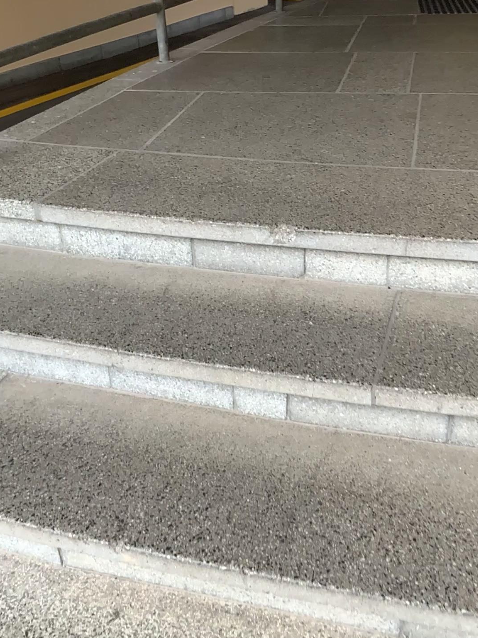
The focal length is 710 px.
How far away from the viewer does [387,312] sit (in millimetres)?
1458

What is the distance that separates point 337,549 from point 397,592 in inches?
4.4

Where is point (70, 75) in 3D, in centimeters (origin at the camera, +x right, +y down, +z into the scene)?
(-59, -85, 248)

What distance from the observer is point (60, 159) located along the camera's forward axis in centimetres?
197

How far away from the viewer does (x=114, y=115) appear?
2311mm

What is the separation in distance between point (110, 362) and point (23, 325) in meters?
0.22

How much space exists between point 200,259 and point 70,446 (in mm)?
525

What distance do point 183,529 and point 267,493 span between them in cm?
16

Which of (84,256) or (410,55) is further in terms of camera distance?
(410,55)

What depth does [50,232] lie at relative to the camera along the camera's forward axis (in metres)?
1.76

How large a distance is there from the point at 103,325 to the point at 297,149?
794 mm

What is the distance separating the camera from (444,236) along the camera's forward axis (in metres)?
1.43

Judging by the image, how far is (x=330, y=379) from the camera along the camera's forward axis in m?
1.30

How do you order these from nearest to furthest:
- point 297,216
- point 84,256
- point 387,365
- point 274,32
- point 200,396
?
point 387,365 → point 200,396 → point 297,216 → point 84,256 → point 274,32

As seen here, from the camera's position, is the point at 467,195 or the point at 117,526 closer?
the point at 117,526

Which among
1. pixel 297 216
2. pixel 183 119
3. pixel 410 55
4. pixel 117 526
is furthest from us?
pixel 410 55

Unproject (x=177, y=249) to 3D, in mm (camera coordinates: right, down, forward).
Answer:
(-146, -165, 1681)

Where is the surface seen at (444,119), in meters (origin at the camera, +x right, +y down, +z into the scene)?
(0.62, -0.61, 2.12)

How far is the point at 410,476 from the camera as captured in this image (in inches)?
49.8

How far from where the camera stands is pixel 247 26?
372cm

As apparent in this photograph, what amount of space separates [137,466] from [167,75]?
190cm

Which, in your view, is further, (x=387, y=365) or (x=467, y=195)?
(x=467, y=195)

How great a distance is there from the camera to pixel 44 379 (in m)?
1.58
